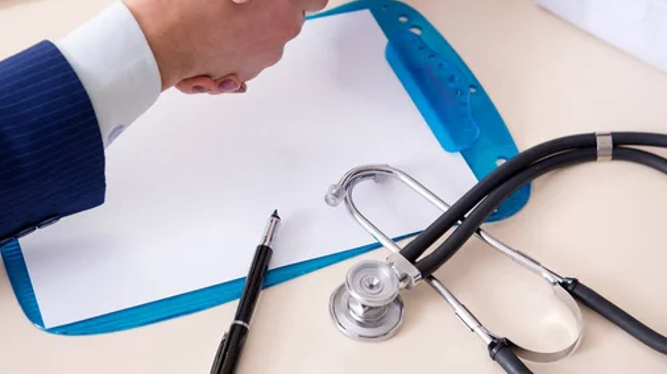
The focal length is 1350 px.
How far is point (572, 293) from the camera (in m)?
0.73
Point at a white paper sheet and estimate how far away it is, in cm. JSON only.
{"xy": [243, 178], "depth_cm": 79.1}
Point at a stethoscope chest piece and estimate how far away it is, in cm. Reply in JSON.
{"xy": [368, 302], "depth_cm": 71.6}
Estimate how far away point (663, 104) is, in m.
0.85
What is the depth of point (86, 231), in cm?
76.3
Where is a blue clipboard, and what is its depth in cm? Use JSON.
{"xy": [431, 98], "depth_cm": 84.3}
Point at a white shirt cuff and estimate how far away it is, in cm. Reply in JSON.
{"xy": [114, 69], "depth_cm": 76.4}
